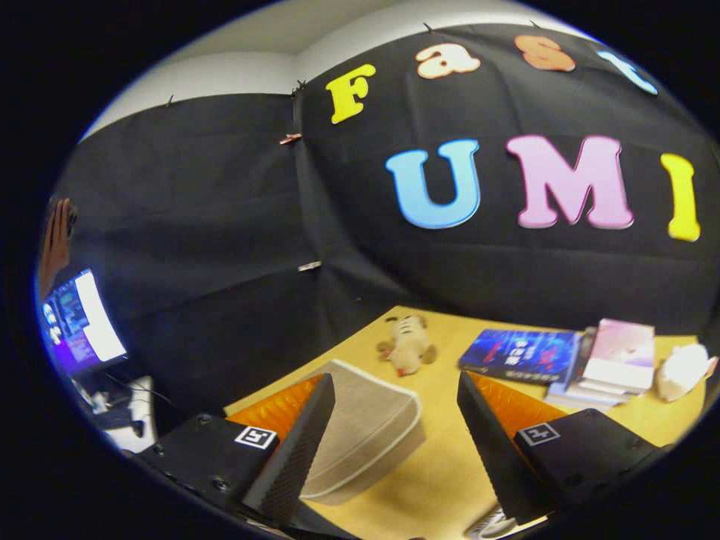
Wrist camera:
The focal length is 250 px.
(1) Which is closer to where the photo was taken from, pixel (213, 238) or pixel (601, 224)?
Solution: pixel (601, 224)
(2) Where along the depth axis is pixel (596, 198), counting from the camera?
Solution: 407 millimetres
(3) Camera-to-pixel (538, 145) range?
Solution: 478 millimetres
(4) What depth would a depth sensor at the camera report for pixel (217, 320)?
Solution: 872 millimetres
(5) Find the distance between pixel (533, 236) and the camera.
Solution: 584 millimetres
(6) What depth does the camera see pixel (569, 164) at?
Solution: 432 millimetres
